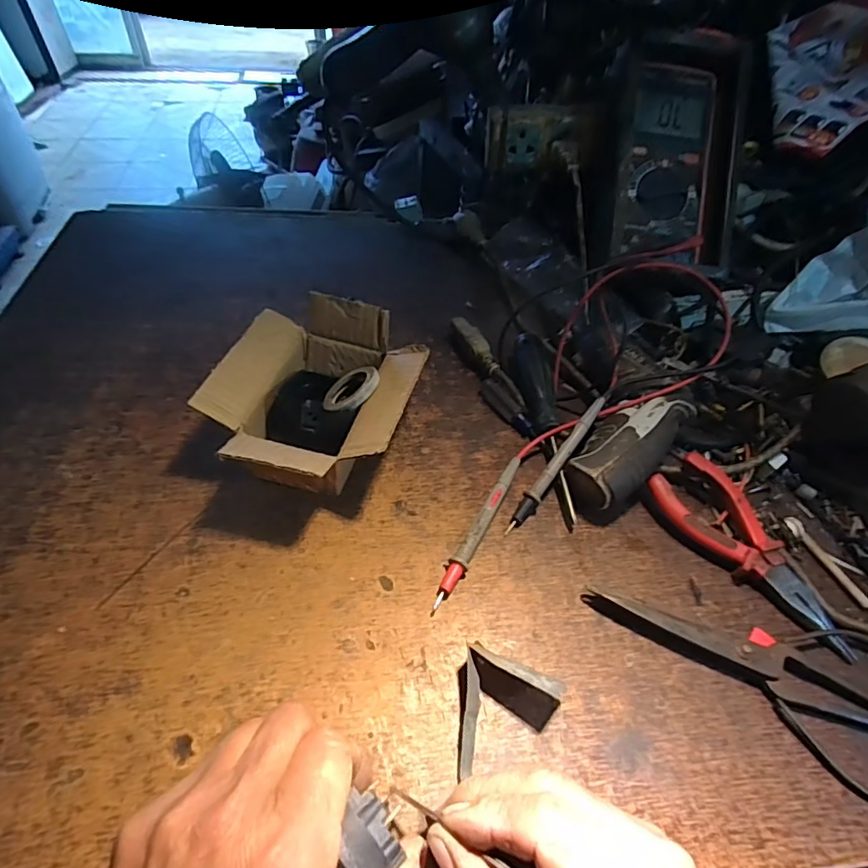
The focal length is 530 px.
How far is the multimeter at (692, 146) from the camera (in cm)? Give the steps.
Edge pixels: (725, 34), (697, 264)
Physical size parallel to the image plane ~ 20.0 cm
Apparent size = sqrt((725 - 697)**2 + (264 - 34)**2) = 232 px
Distance = focal length * physical size / apparent size = 530 * 20.0 / 232 = 45.7 cm
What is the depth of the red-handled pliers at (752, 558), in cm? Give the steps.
Edge pixels: (649, 479), (856, 659)
Physical size parallel to the image plane ~ 17.6 cm
Apparent size = sqrt((856 - 649)**2 + (659 - 479)**2) = 274 px
Distance = focal length * physical size / apparent size = 530 * 17.6 / 274 = 34.0 cm
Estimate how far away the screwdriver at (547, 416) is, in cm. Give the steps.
Edge pixels: (539, 337), (569, 531)
Physical size parallel to the image plane ~ 14.8 cm
Apparent size = sqrt((569 - 539)**2 + (531 - 337)**2) = 196 px
Distance = focal length * physical size / apparent size = 530 * 14.8 / 196 = 40.0 cm
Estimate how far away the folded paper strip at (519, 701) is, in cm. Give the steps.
Edge pixels: (469, 644), (469, 776)
Physical size parallel to the image plane ~ 6.7 cm
Apparent size = 776 - 644 = 132 px
Distance = focal length * physical size / apparent size = 530 * 6.7 / 132 = 26.9 cm
